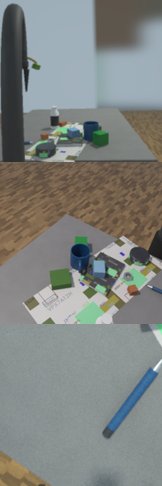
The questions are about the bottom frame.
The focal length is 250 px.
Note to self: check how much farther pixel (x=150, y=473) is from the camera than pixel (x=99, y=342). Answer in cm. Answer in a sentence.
The range offset of pixel (x=150, y=473) beyond pixel (x=99, y=342) is 5.6 cm.

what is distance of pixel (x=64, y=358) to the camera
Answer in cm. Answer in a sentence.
Relative to the camera, pixel (x=64, y=358) sits at a depth of 36.5 cm.

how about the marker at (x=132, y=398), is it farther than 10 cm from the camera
Yes

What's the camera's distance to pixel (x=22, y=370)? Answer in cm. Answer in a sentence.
Pixel (x=22, y=370) has a depth from the camera of 37.8 cm.

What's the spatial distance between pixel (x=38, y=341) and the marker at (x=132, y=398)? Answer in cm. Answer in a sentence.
Between pixel (x=38, y=341) and the marker at (x=132, y=398), the distance is 15.3 cm.

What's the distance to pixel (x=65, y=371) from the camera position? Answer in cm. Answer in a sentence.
The estimated depth of pixel (x=65, y=371) from the camera is 37.1 cm.

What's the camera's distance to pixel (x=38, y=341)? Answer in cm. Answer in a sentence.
The distance between the camera and pixel (x=38, y=341) comes out to 36.2 cm.

